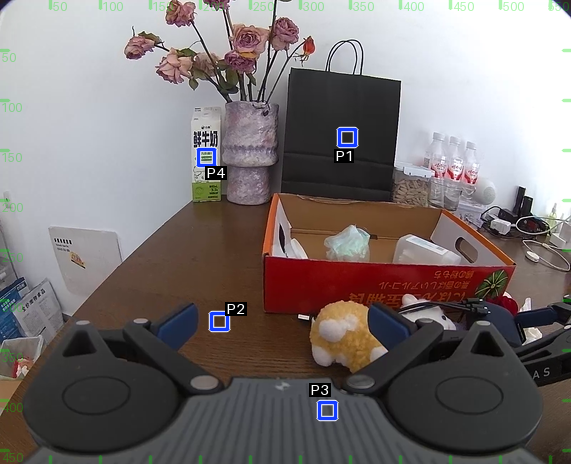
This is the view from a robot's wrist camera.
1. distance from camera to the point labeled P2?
roughly 26.9 cm
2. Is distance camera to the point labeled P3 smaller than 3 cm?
no
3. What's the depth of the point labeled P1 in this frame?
roughly 55.2 cm
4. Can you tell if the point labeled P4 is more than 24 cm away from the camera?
yes
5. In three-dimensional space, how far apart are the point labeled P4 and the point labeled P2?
roughly 45.1 cm
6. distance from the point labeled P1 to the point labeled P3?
roughly 58.4 cm
